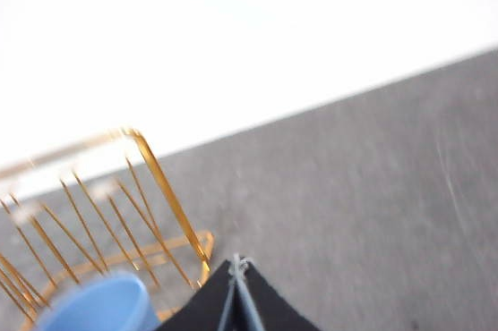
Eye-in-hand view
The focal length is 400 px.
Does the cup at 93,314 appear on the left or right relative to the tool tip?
Left.
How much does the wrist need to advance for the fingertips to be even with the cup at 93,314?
15 cm.
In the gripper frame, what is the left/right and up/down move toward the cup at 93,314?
Left: 11 cm, down: 13 cm.
